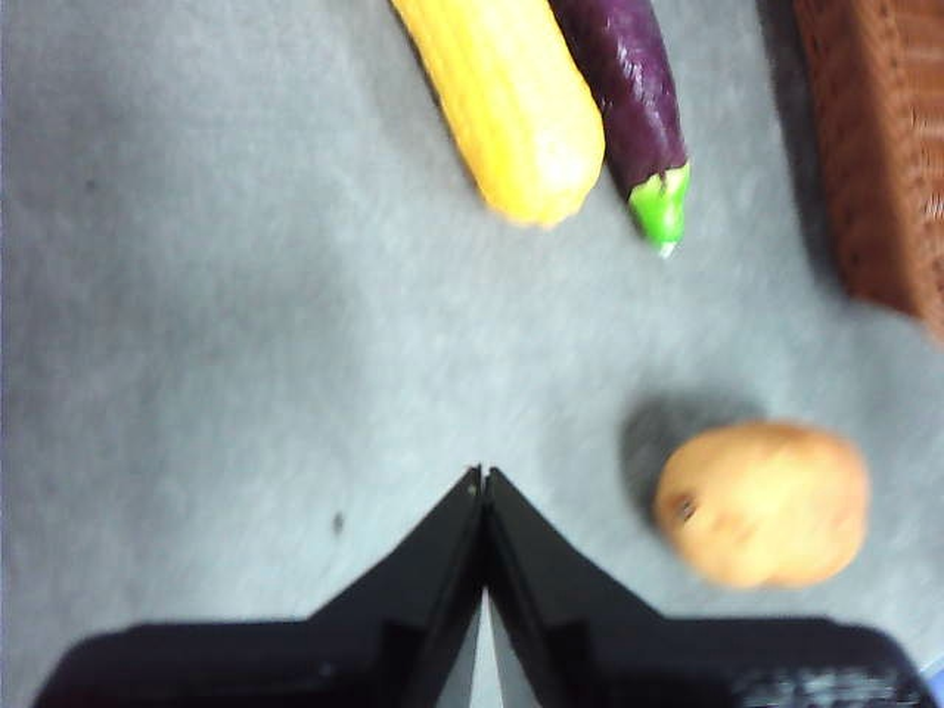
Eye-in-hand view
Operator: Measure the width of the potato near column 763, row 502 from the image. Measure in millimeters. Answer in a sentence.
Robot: For the potato near column 763, row 502, the width is 57 millimeters.
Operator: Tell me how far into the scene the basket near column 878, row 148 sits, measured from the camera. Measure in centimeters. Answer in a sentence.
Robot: The basket near column 878, row 148 is at a depth of 30.7 centimeters.
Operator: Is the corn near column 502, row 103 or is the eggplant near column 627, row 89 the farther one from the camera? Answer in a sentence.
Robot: Comparing how far the corn near column 502, row 103 and the eggplant near column 627, row 89 are from the camera, the farther is the eggplant.
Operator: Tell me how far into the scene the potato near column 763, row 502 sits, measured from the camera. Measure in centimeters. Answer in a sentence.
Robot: The camera sees the potato near column 763, row 502 at a depth of 21.8 centimeters.
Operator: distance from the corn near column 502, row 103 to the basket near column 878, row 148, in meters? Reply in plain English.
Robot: Straight-line distance, the corn near column 502, row 103 to the basket near column 878, row 148: 0.201 meters.
